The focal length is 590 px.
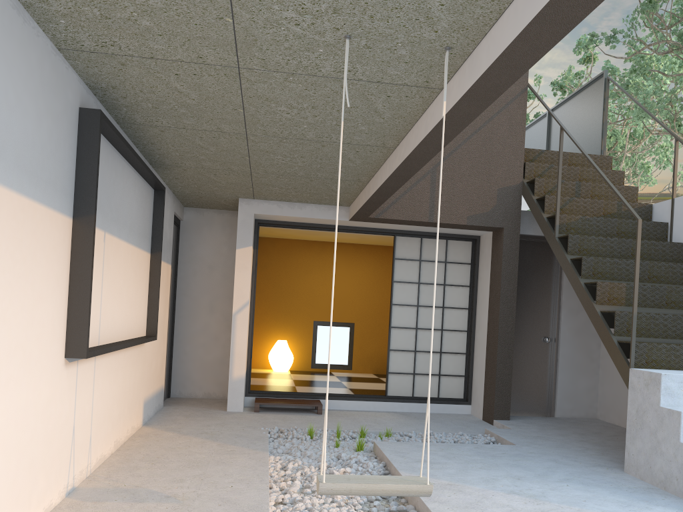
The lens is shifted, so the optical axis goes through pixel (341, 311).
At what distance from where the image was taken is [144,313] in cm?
480

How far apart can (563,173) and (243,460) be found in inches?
174

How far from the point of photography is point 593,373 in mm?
6519

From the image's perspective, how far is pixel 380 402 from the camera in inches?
259

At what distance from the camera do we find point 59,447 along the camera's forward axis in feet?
9.84

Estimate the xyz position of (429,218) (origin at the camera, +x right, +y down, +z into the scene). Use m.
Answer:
(0.89, -0.94, 5.96)

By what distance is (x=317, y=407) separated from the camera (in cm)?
641

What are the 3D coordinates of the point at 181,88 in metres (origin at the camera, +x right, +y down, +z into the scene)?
(-0.83, -1.16, 3.07)

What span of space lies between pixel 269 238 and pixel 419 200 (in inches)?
149

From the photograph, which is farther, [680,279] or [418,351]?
[418,351]

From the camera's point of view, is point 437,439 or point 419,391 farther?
point 419,391

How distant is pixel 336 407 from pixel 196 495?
3.32 metres

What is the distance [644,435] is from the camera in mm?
3930

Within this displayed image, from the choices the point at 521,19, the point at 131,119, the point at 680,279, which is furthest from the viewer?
the point at 680,279

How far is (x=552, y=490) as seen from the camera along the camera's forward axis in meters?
3.57

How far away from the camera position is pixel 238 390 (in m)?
6.03

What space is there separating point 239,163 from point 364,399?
310cm

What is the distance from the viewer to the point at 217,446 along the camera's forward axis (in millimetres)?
4479

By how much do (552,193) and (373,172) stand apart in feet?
7.35

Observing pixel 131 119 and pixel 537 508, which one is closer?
pixel 537 508

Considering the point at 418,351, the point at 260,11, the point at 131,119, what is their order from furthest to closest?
the point at 418,351
the point at 131,119
the point at 260,11

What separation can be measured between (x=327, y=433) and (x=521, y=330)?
2.70 metres

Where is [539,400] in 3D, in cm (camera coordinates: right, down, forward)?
(221, 99, 655)
